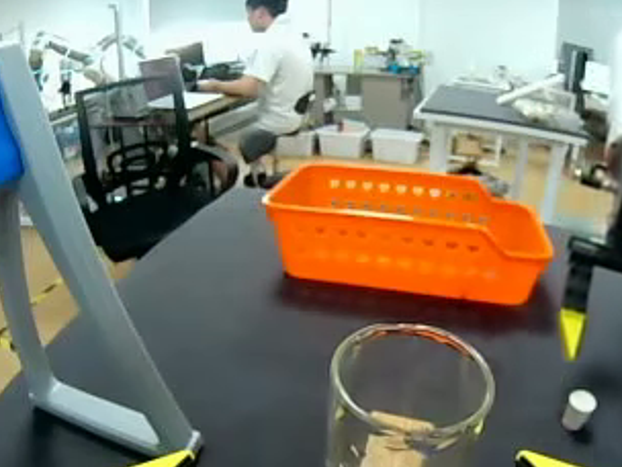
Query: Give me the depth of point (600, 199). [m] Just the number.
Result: 3.022
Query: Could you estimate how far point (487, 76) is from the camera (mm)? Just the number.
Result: 4486
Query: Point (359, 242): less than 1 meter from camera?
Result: Yes
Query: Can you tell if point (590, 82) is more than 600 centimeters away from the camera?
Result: No
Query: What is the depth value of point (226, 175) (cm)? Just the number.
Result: 156.8
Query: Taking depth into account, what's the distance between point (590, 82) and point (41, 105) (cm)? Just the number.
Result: 526.9
